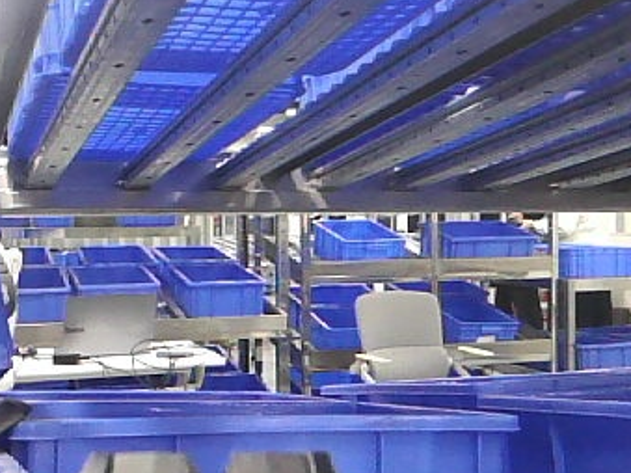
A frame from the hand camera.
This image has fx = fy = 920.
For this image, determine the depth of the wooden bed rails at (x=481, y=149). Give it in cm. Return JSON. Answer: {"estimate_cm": null}
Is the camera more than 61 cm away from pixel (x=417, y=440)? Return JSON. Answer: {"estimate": true}
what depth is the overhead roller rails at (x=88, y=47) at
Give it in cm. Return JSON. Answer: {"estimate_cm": 79.8}
